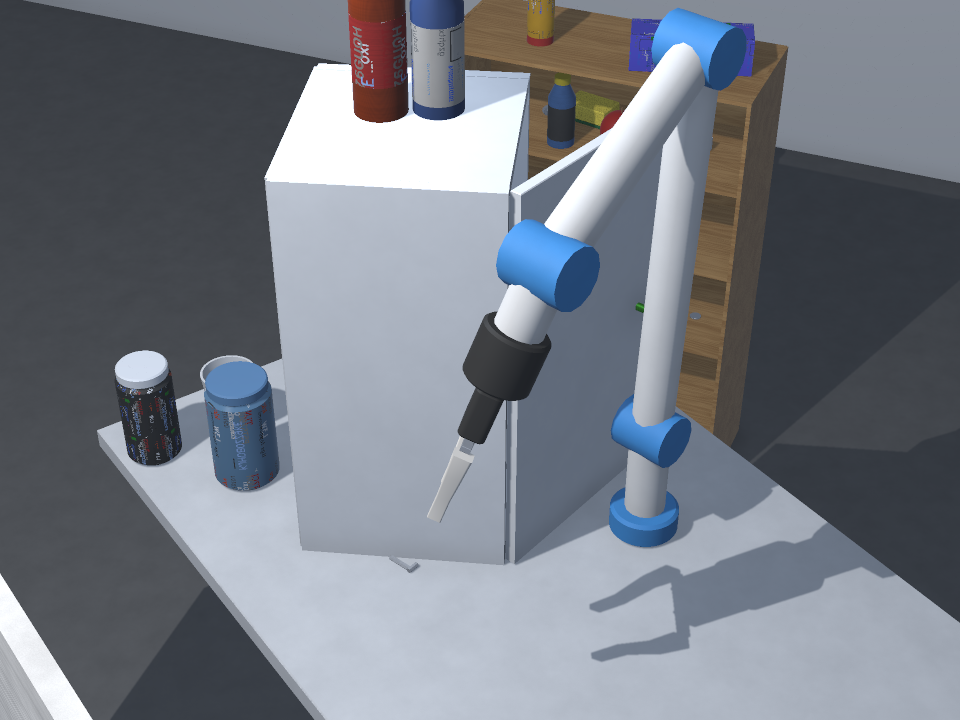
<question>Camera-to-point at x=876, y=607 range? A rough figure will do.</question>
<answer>1.7 meters</answer>
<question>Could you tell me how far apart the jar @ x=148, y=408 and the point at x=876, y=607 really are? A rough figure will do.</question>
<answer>0.9 meters</answer>
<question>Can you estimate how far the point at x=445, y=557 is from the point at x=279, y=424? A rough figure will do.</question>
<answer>0.3 meters</answer>
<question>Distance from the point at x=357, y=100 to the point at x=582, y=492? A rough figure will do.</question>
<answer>0.6 meters</answer>
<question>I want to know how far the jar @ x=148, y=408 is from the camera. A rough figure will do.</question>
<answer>1.9 meters</answer>
